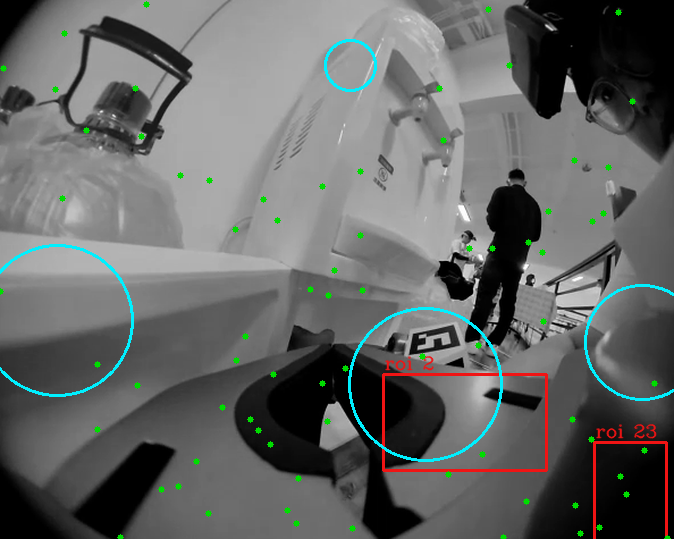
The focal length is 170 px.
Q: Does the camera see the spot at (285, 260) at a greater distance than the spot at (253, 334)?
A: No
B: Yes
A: B: Yes
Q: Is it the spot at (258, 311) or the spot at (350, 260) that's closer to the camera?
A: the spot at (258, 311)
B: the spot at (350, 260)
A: A: the spot at (258, 311)
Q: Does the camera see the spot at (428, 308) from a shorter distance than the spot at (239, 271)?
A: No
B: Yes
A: A: No
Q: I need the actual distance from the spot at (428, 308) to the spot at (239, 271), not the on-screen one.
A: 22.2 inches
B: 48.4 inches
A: A: 22.2 inches
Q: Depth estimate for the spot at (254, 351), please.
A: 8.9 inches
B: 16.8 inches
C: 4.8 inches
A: C: 4.8 inches
